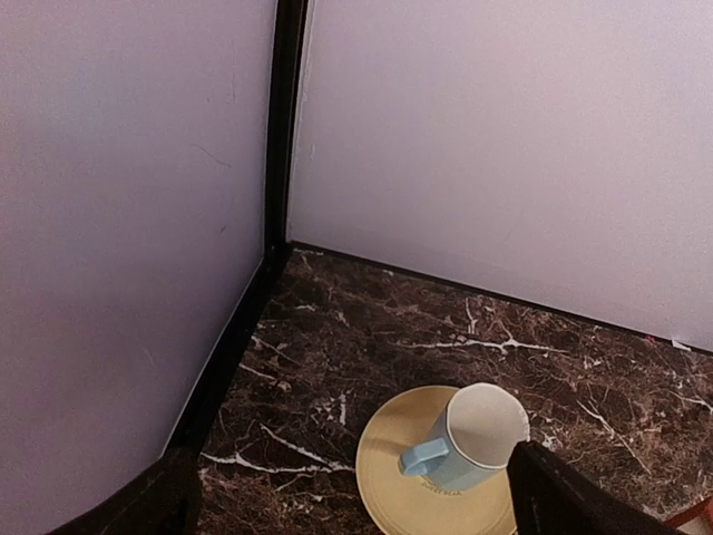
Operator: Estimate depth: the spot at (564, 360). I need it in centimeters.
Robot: From where the picture was taken, the spot at (564, 360) is about 50.5 centimeters away.
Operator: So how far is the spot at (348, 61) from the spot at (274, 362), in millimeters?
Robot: The distance of the spot at (348, 61) from the spot at (274, 362) is about 379 millimeters.
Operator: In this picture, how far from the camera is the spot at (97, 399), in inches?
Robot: Seen from the camera, the spot at (97, 399) lies at a depth of 9.4 inches.
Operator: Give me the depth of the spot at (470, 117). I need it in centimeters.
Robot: Seen from the camera, the spot at (470, 117) lies at a depth of 44.1 centimeters.
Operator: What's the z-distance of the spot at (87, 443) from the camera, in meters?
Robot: In this image, the depth of the spot at (87, 443) is roughly 0.228 meters.
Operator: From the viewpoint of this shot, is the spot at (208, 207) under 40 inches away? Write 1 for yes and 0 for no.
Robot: 1
